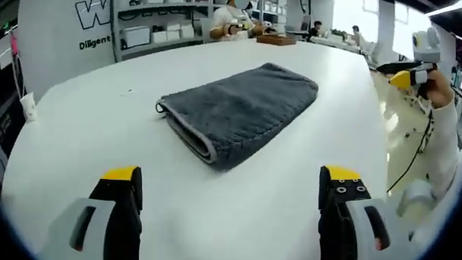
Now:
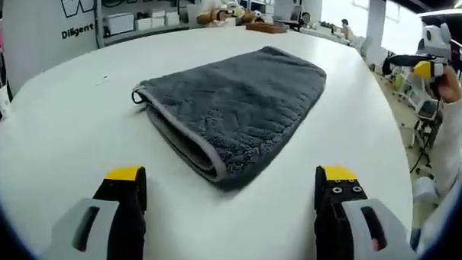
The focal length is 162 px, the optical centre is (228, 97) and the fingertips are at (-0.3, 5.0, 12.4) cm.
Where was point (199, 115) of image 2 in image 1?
[204, 121]
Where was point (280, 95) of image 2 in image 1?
[267, 106]
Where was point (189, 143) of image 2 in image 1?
[196, 139]
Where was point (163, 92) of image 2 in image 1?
[178, 104]
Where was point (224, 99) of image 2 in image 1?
[222, 110]
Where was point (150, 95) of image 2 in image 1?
[169, 106]
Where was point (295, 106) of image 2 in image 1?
[279, 115]
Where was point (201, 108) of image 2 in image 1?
[206, 116]
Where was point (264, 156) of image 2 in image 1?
[245, 149]
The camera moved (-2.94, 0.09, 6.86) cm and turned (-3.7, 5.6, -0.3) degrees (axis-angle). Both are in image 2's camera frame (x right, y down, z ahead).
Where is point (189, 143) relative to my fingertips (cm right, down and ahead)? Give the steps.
Match in image 1: (196, 139)
Lens distortion: small
With the camera's turn undone = (196, 139) rotated by (3.7, -5.6, 0.3) degrees = (180, 129)
Disparity in y = 129 - 143 = -14 px
Pixels from centre = 129 - 97 = 32 px
Depth = (focal length * move down - pixels from centre * move ahead) / disparity = (162 * 0.09 - 32 * 6.86) / (-14) = (14.58 - 219.52) / (-14) = -204.94 / (-14) = 14.6 cm
Right of the camera ~ -3.6 cm
Down from the camera ~ 4.3 cm
From the fingertips = (right, down, depth) - fingertips = (-3.6, 4.3, 14.6) - (-0.3, 5.0, 12.4) = (-3.3, -0.7, 2.2) cm
Would closing now pinch that exact spot? no
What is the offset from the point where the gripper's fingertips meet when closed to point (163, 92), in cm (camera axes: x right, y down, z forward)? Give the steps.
Match in image 1: (178, 104)
Lens distortion: small
With the camera's turn undone = (178, 104) rotated by (3.7, -5.6, 0.3) degrees = (160, 93)
Disparity in x = 160 - 163 = -3 px, too small to triangulate
Estimated depth ~ 19.4 cm
Right of the camera ~ -8.3 cm
Down from the camera ~ -0.7 cm
From the fingertips = (right, down, depth) - fingertips = (-8.3, -0.7, 19.4) - (-0.3, 5.0, 12.4) = (-8.0, -5.7, 7.0) cm
Would closing now pinch that exact spot? no
